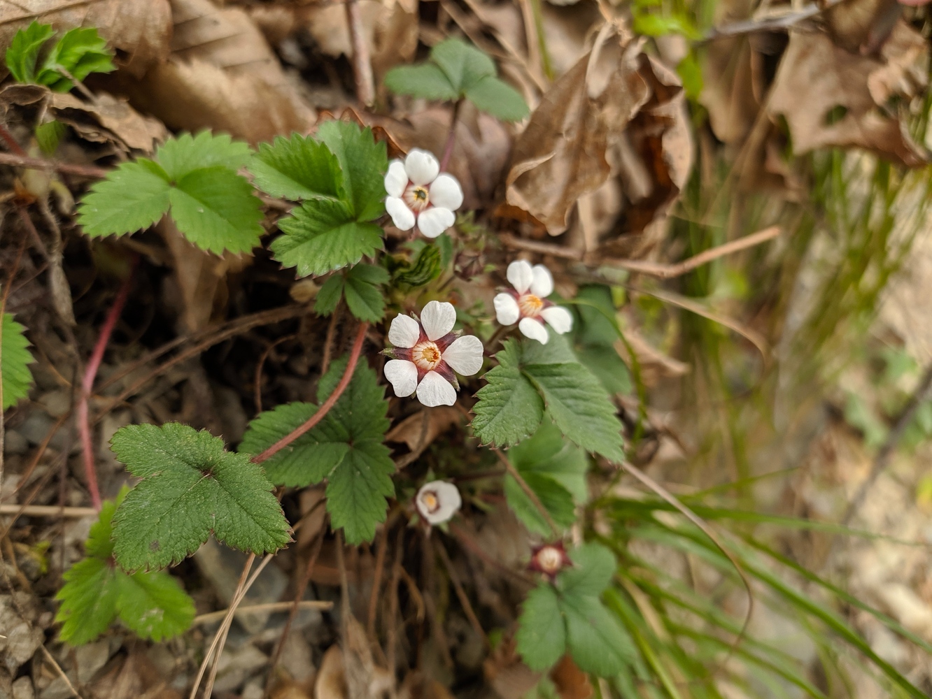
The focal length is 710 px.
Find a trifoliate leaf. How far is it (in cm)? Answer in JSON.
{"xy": [334, 451], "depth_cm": 12.8}
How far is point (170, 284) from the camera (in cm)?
15.5
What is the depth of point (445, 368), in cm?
12.0
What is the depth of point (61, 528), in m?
0.134
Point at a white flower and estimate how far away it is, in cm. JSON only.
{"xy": [431, 354], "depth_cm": 12.2}
